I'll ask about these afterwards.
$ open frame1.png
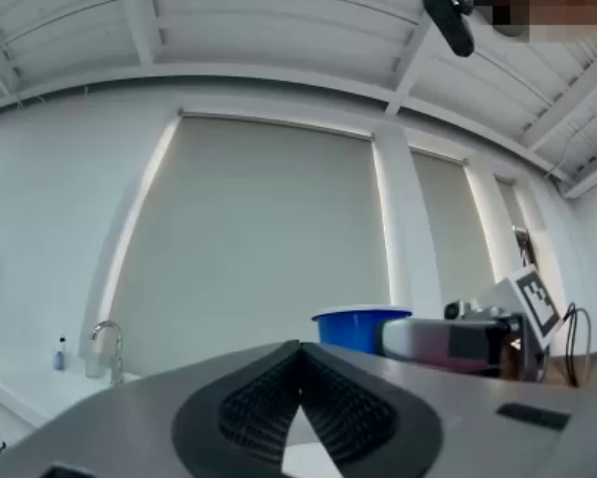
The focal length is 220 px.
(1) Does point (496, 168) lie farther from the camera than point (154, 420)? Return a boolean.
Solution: true
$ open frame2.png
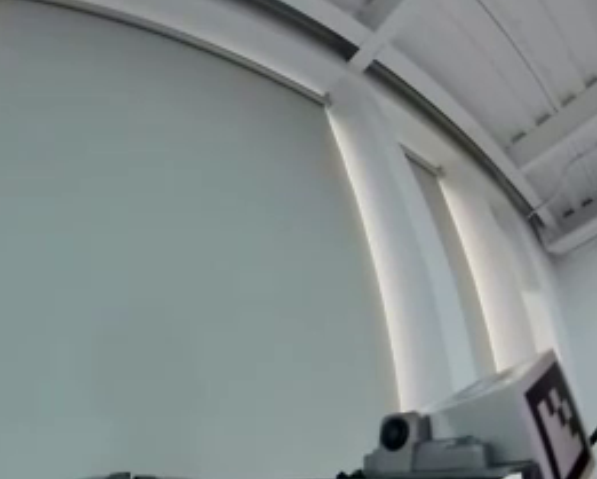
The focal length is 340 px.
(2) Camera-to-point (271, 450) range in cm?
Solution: 69.1 cm from the camera.
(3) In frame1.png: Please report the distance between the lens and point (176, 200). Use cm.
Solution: 121.9 cm, roughly.
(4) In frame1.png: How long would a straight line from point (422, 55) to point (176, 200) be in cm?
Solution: They're about 186.7 cm apart.
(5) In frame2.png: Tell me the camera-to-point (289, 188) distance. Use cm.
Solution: Its depth is about 120.1 cm.
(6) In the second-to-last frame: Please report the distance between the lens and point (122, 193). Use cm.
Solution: That's 100.9 cm.
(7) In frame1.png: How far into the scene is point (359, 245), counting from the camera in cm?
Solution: 129.3 cm or so.
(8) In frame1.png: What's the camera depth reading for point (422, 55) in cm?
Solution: Around 111.5 cm.
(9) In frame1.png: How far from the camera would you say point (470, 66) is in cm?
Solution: 119.7 cm or so.
